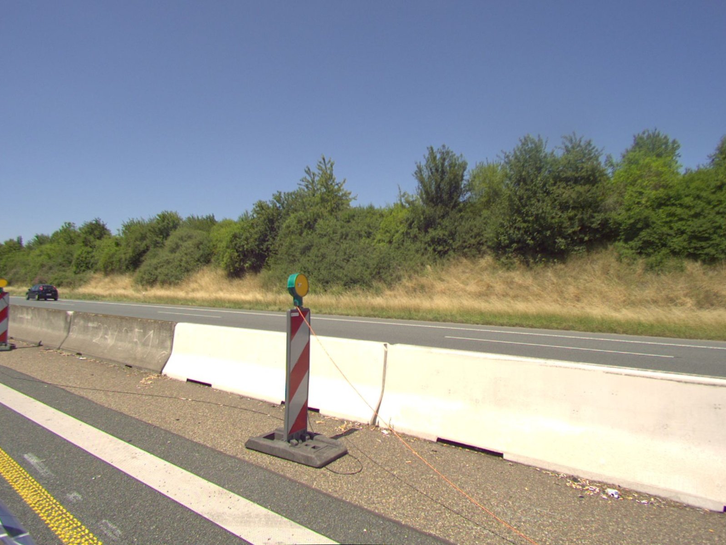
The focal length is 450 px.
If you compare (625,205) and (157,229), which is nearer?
(625,205)

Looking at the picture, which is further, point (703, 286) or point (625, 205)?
point (625, 205)

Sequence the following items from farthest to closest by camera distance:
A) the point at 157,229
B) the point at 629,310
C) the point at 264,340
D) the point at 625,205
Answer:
the point at 157,229
the point at 625,205
the point at 629,310
the point at 264,340

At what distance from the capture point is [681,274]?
73.7 feet

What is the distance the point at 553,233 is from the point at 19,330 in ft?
83.0

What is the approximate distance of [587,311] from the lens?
19.5 m

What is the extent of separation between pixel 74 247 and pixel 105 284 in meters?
23.4

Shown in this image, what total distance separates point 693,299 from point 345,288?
18899 mm

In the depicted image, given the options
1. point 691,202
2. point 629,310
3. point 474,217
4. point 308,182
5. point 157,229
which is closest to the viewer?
point 629,310

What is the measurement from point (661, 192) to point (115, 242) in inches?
2401

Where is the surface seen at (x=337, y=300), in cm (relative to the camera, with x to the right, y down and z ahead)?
(-172, 183, 2993)

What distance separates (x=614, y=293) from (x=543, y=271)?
451cm

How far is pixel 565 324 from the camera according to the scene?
63.0 ft

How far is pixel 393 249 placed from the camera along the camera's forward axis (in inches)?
1261

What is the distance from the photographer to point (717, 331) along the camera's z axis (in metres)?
16.6

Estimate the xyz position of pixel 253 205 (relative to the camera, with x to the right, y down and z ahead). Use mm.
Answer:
(-10228, -6073, 41620)

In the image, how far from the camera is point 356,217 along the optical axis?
3621 cm

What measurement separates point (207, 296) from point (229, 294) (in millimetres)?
2515

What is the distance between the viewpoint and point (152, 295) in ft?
132

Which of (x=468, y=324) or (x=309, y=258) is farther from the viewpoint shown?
(x=309, y=258)

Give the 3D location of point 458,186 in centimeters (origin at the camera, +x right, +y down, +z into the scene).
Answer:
(664, -581, 3188)

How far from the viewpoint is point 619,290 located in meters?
22.7

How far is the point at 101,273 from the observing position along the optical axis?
58040mm
